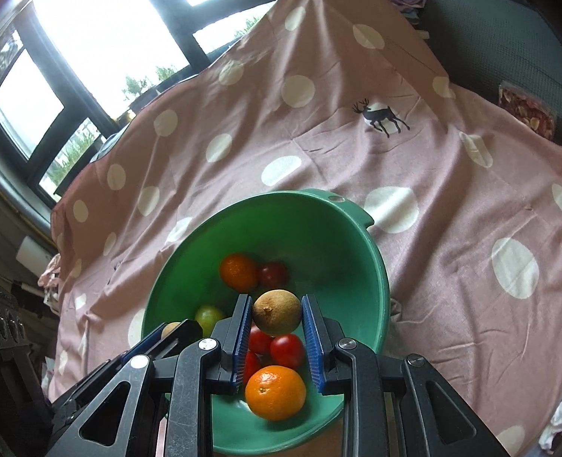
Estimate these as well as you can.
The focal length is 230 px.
<question>please estimate depth for the yellow-brown lemon-like fruit at pixel (x=276, y=315)</question>
<answer>Looks like 4.2 inches.</answer>
<question>please estimate depth for the green bowl at pixel (x=356, y=247)</question>
<answer>Looks like 6.1 inches.</answer>
<question>please estimate depth for point (x=104, y=265)</question>
<answer>Looks like 17.9 inches.</answer>
<question>please estimate depth for point (x=239, y=205)</question>
<answer>Looks like 8.4 inches.</answer>
<question>please estimate depth for point (x=148, y=159)</question>
<answer>Looks like 18.9 inches.</answer>
<question>please estimate depth for point (x=306, y=390)</question>
<answer>Looks like 5.9 inches.</answer>
<question>Along the viewing direction, how far away is point (x=256, y=93)?</question>
<answer>Roughly 17.1 inches from the viewpoint.</answer>
<question>Estimate the distance that separates the green bowl at pixel (x=356, y=247) and point (x=256, y=93).</question>
<answer>approx 16.7 inches</answer>
